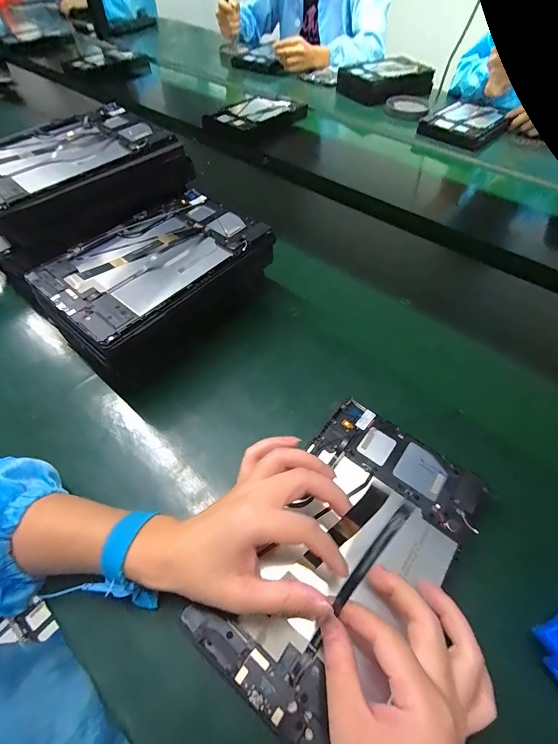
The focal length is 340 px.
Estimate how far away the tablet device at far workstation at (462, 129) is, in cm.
88.7
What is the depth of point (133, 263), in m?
0.38
